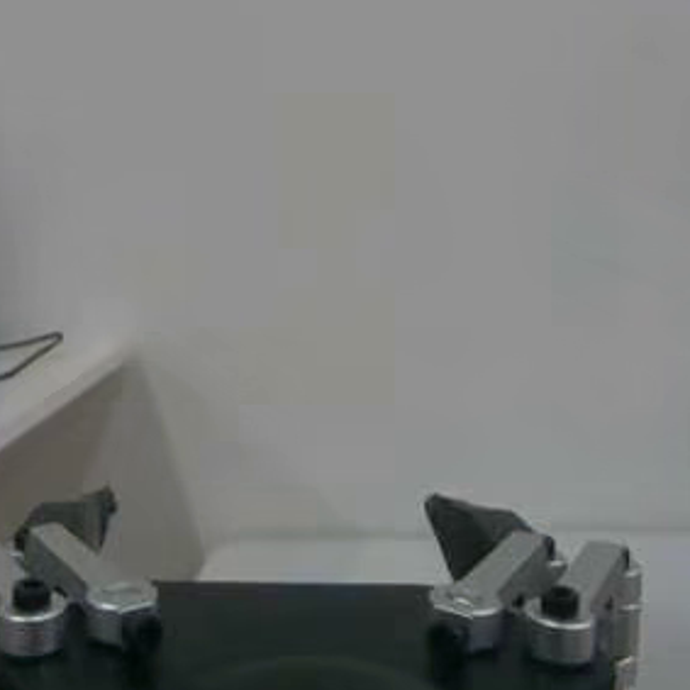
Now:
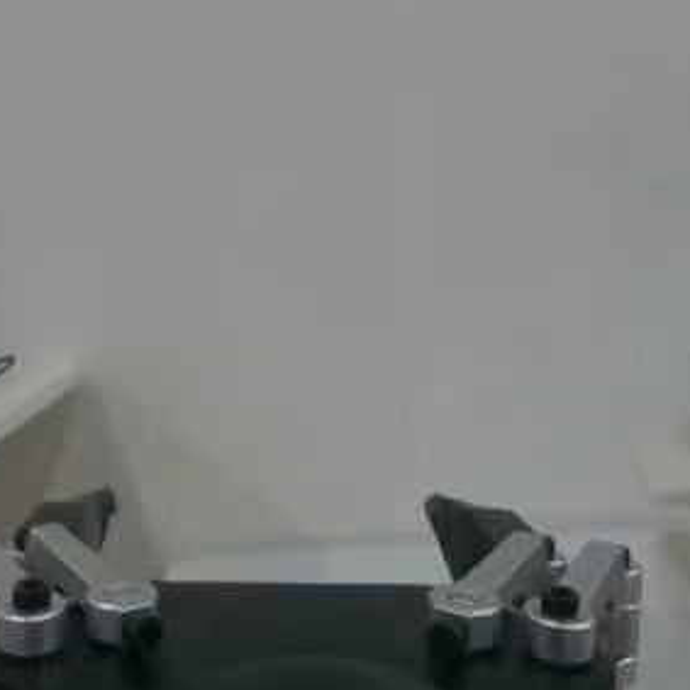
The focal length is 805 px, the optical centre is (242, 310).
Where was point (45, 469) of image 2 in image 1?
[88, 446]
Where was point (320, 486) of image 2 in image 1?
[366, 474]
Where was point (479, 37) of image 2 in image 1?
[549, 18]
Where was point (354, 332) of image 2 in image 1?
[407, 319]
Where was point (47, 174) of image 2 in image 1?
[100, 149]
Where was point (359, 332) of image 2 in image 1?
[412, 319]
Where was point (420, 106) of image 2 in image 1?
[485, 88]
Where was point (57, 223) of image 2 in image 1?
[108, 199]
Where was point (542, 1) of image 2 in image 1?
out of view
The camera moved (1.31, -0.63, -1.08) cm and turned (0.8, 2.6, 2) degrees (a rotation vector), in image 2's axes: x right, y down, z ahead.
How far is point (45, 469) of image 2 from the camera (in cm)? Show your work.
Same point in image 1: (88, 446)
Lens distortion: small
Corrected for the turn = (88, 446) rotated by (-0.8, -2.6, -2) degrees = (54, 465)
Disparity in x = 54 − 45 = 9 px, too small to triangulate
Depth ≈ 82.4 cm
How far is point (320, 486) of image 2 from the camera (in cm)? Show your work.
Same point in image 1: (366, 474)
Lens distortion: small
Corrected for the turn = (366, 474) rotated by (-0.8, -2.6, -2) degrees = (335, 481)
Disparity in x = 335 − 320 = 15 px
Pixels from centre = 335 − 242 = 93 px
Depth = (focal length × move right − pixels from centre × move ahead) ÷ disparity = (805 × 1.31 − 93 × (-1.08)) ÷ 15 = (1054.55 − (-100.44)) ÷ 15 = 1154.99 ÷ 15 = 77.0 cm
